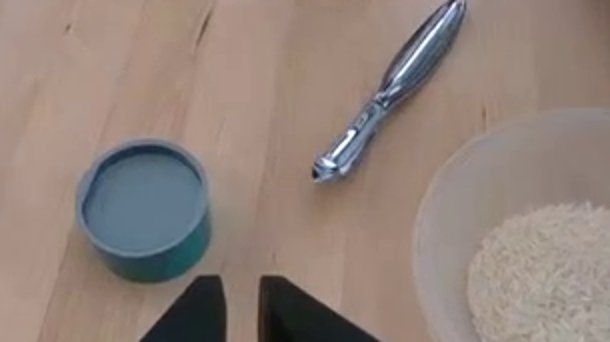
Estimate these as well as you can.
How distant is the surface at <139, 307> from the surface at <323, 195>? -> approx. 111mm
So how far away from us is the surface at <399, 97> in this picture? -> approx. 373mm
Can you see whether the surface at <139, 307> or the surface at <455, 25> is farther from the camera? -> the surface at <455, 25>
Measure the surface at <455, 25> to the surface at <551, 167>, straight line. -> approx. 116mm
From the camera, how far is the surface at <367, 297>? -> approx. 317mm
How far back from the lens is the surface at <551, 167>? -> approx. 330mm
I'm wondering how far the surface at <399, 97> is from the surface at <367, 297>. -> approx. 117mm
